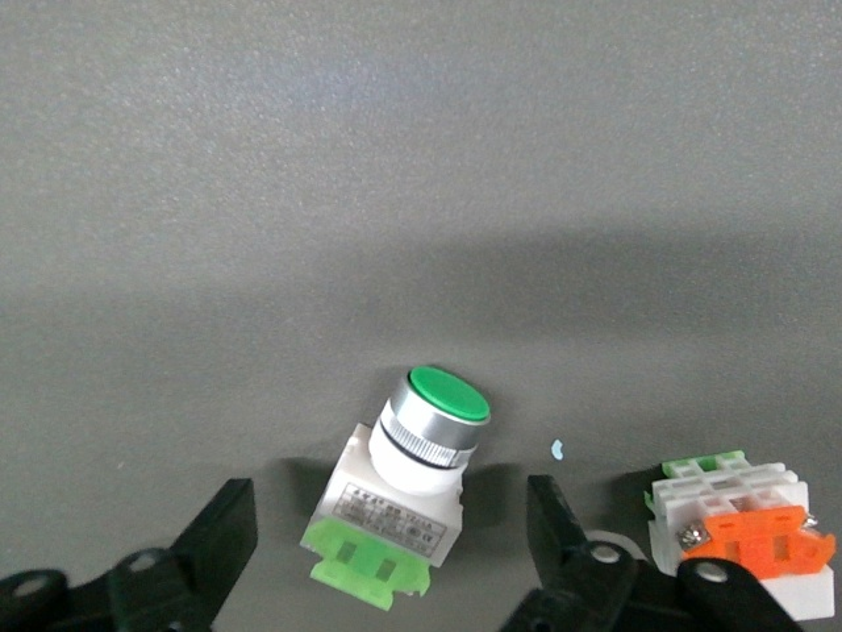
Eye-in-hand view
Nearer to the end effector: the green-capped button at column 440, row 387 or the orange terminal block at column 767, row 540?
Should be the green-capped button.
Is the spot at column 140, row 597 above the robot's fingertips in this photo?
No.
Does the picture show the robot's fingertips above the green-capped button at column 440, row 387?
No.
